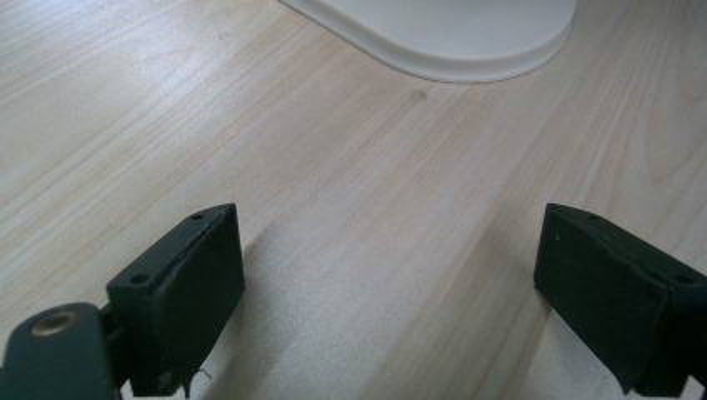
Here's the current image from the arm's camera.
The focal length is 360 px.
Question: Is the surface at x=307, y=302 nearer to the camera than the surface at x=491, y=160, or the other way round?
Answer: The surface at x=307, y=302

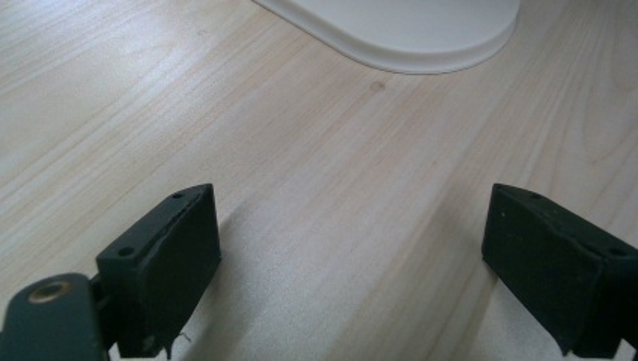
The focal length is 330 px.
Question: Is the surface at x=589, y=107 nearer to the camera than the surface at x=181, y=212, or the other way round?
Answer: The surface at x=181, y=212

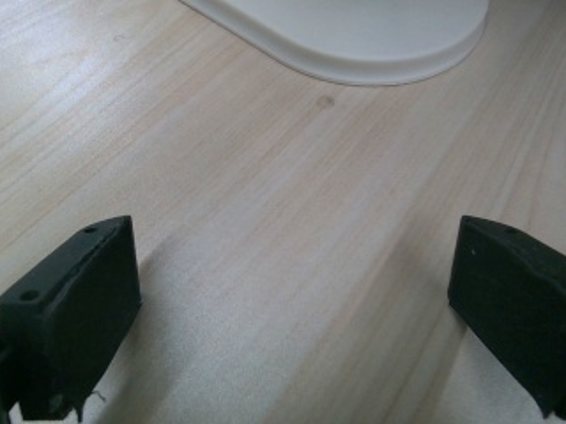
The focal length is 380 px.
Question: Is the surface at x=191, y=163 nearer to the camera than the surface at x=559, y=45, or the other way round?
Answer: The surface at x=191, y=163

